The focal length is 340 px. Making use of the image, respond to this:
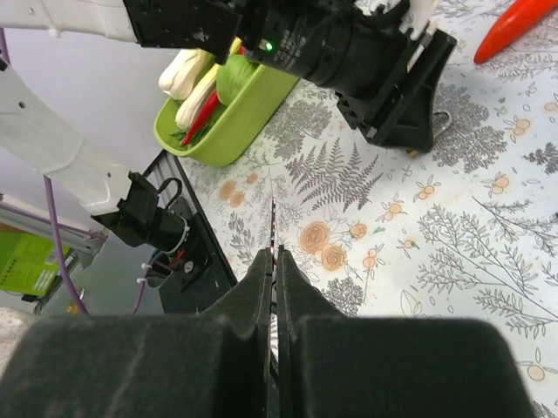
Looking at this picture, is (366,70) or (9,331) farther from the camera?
(9,331)

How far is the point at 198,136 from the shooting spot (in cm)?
67.0

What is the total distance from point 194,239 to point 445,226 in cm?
37.2

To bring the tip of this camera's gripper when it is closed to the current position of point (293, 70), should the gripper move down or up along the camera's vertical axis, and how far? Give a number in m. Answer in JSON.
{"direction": "up", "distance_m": 0.130}

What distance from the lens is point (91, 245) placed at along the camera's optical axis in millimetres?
816

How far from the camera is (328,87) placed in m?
0.287

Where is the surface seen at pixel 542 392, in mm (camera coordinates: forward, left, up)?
(217, -169, -115)

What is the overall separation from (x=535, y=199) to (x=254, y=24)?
0.255 meters

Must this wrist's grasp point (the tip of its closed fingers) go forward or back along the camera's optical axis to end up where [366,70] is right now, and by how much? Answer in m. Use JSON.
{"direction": "forward", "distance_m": 0.121}

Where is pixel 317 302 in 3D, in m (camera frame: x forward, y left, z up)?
(0.087, -0.010, -0.023)

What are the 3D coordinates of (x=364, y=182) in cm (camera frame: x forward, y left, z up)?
(38.8, -9.6, 3.4)

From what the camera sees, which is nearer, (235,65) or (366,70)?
(366,70)

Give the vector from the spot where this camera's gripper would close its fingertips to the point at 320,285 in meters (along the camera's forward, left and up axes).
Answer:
(0.213, -0.045, -0.057)

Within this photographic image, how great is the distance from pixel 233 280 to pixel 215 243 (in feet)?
0.287

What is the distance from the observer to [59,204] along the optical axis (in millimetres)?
759

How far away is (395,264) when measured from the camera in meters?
0.319

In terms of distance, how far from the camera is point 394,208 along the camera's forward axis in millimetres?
347

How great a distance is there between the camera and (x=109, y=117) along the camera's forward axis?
715 mm

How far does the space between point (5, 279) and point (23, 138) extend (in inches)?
23.84

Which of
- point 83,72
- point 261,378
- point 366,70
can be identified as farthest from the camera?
point 83,72

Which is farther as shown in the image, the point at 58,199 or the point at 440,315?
the point at 58,199

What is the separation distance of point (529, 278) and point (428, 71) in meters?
0.173

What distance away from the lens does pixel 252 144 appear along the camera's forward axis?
57.5 cm

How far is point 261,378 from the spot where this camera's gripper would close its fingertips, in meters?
0.093

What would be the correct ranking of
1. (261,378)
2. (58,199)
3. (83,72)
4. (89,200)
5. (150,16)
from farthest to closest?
(58,199), (83,72), (89,200), (150,16), (261,378)

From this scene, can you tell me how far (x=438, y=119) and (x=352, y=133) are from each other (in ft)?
0.348

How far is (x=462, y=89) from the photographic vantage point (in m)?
0.359
